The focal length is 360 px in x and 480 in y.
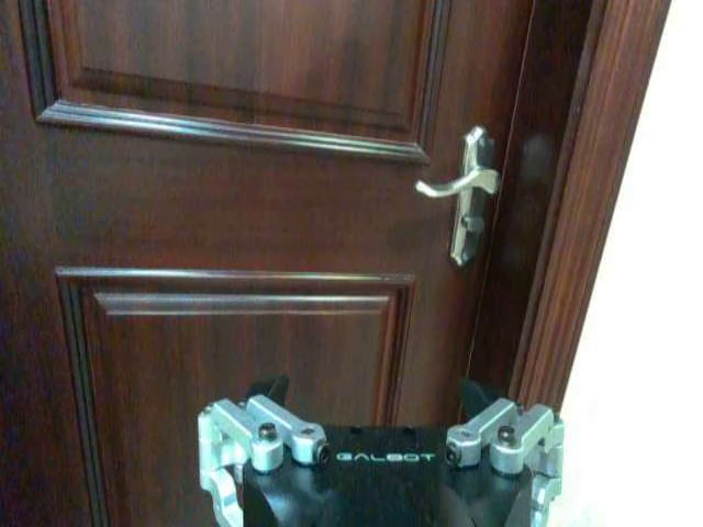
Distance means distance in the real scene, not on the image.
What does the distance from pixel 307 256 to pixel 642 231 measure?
428mm

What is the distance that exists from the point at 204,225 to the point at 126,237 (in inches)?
3.41

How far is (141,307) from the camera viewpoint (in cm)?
43.7

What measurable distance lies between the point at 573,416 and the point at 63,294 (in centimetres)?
68.0

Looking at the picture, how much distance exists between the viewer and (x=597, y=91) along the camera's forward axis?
1.253ft

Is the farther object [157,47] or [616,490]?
[616,490]

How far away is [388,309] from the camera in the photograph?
517 millimetres

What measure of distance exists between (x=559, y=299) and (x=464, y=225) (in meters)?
0.138

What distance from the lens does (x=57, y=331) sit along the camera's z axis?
1.380 feet

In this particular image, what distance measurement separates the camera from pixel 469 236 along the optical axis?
50.5 centimetres

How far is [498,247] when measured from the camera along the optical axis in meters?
0.509

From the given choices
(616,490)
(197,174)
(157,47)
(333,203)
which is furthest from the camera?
(616,490)

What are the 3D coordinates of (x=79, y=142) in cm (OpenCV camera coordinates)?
(-29.3, -9.9, 37.6)

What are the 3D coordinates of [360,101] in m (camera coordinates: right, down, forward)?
(0.007, -0.150, 0.431)

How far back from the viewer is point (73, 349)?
430 mm

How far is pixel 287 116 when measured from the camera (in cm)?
41.8

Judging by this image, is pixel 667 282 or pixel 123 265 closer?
pixel 123 265

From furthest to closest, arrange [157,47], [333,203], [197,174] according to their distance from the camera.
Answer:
[333,203]
[197,174]
[157,47]

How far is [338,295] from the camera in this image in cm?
49.4

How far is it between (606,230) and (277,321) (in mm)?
420

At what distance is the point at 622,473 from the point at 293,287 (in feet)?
1.804

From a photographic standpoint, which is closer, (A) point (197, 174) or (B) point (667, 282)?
(A) point (197, 174)

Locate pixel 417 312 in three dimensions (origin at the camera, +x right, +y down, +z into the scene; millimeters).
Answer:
(93, 51, 530)
